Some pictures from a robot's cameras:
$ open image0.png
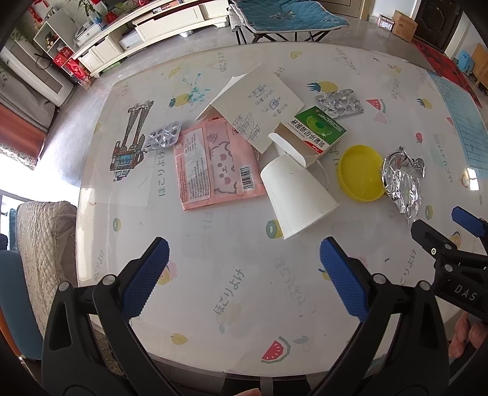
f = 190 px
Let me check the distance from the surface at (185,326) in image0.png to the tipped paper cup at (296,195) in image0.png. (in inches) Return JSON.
{"result_in": 9.5}

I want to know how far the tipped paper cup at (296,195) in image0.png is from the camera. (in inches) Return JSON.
{"result_in": 7.3}

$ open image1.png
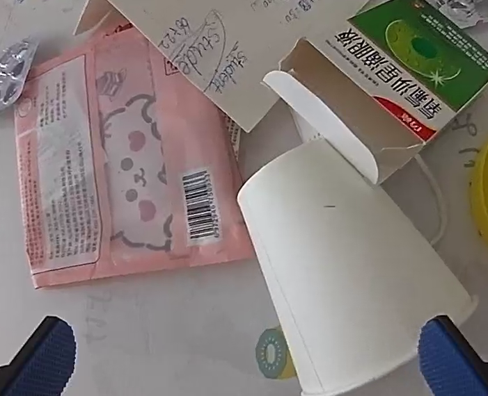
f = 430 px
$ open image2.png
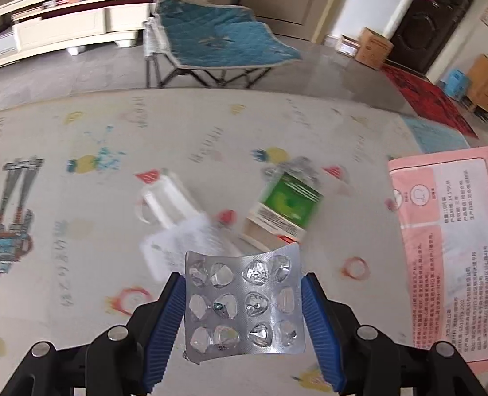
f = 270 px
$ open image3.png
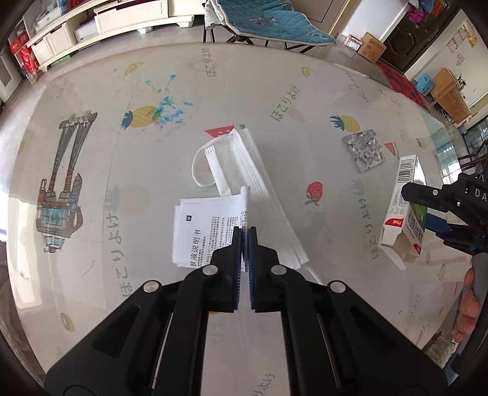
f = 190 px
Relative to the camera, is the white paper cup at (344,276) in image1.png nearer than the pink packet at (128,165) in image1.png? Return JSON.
{"result": true}

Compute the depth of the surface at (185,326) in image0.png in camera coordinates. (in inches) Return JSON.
{"result_in": 8.5}

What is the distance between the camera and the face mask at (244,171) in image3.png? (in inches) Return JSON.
{"result_in": 6.3}

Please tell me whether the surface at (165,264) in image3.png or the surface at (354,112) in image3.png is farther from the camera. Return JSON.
{"result": "surface at (354,112) in image3.png"}

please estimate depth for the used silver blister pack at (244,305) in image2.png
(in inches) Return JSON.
{"result_in": 4.7}

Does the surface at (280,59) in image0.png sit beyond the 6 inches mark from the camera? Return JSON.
{"result": true}

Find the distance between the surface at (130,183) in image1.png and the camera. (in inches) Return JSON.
{"result_in": 7.6}

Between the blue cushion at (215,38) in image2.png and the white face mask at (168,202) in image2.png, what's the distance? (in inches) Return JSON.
{"result_in": 28.7}

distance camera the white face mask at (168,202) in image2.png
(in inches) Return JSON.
{"result_in": 12.0}

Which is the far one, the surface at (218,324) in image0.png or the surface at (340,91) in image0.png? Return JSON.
{"result": "surface at (340,91) in image0.png"}

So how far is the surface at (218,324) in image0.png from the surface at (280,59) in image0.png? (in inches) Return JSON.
{"result_in": 17.7}

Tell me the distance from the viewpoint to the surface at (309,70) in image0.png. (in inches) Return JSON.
{"result_in": 10.7}

